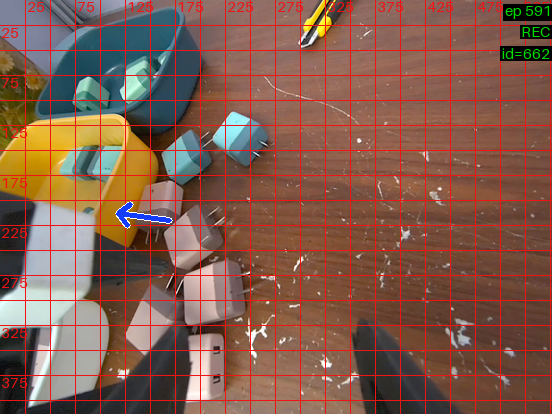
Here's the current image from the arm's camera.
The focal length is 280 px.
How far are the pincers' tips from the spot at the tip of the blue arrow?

9.9 in

